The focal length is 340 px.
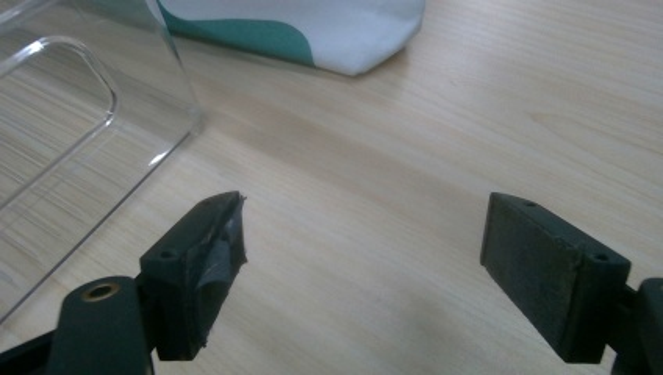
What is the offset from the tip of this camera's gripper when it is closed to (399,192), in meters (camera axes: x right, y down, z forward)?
(0.022, -0.004, 0.041)

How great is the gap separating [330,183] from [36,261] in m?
0.12

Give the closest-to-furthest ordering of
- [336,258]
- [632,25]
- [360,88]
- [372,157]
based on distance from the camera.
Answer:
[336,258] < [372,157] < [360,88] < [632,25]

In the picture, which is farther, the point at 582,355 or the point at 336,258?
the point at 336,258

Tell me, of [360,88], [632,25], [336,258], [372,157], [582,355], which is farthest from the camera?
[632,25]

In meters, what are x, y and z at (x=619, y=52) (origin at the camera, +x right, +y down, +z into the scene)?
(0.174, -0.081, 0.203)

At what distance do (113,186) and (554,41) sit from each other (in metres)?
0.26

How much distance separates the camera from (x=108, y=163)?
0.528 feet

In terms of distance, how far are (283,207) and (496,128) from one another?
0.11 meters

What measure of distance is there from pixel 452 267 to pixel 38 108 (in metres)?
0.22

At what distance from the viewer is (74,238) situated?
14.1 centimetres

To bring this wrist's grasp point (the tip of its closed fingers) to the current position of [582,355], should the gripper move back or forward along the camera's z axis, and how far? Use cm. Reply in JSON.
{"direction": "back", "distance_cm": 4.5}

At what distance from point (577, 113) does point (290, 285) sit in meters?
0.17

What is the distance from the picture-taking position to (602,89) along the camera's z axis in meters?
0.19

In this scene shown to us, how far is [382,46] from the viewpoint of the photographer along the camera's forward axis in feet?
0.60

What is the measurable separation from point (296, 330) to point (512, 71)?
0.18m

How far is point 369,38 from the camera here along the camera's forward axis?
184 millimetres

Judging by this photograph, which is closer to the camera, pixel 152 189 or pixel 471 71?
pixel 152 189

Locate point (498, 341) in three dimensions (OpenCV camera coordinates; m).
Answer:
(0.060, 0.055, 0.121)

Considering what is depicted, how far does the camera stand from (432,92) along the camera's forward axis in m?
0.18

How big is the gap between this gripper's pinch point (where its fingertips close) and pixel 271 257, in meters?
0.05

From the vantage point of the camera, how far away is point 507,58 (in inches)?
7.90

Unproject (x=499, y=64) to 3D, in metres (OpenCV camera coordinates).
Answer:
(0.099, -0.072, 0.197)

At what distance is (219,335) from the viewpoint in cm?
12.2

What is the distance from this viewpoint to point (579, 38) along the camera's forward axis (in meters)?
0.21

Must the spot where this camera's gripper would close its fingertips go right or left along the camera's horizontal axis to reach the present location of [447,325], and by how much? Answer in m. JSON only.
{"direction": "right", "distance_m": 0.034}

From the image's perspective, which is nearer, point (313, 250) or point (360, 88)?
point (313, 250)
